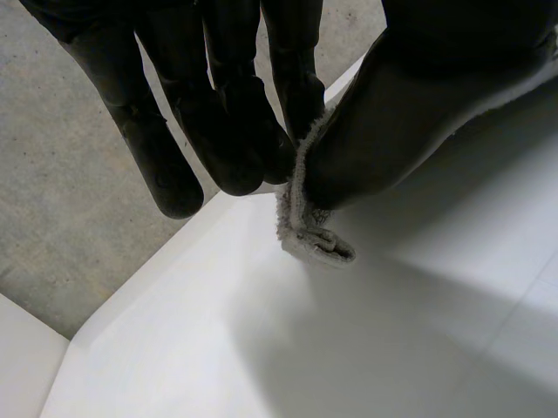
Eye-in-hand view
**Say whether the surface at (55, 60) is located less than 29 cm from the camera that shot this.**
no

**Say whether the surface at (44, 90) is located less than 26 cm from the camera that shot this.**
no

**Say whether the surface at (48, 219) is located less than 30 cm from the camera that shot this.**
no

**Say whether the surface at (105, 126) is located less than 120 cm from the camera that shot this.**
yes

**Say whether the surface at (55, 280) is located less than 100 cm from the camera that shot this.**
yes

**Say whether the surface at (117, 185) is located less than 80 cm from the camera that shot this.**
yes

